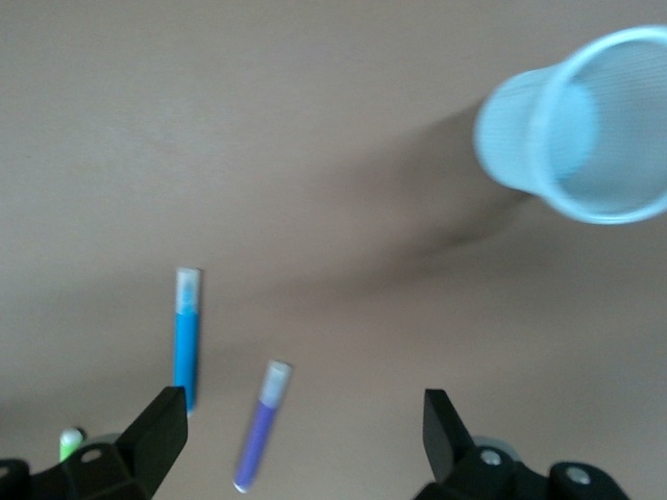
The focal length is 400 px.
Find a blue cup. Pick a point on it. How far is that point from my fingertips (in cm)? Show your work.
Where the fingertips would meet: at (309, 398), depth ≈ 16.4 cm
Blue cup: at (583, 126), depth ≈ 27.5 cm
Forward = object depth − fingertip depth = 27.5 − 16.4 = 11.1 cm
Right of the fingertips ≈ 18.1 cm
Down from the fingertips ≈ -14.6 cm
Total distance = √(forward² + right² + down²) = √(11.1² + 18.1² + (-14.6)²) = 25.8 cm
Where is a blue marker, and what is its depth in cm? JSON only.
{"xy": [186, 338], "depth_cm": 32.3}
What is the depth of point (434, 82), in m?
0.274
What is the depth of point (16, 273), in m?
0.317
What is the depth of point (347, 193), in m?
0.296
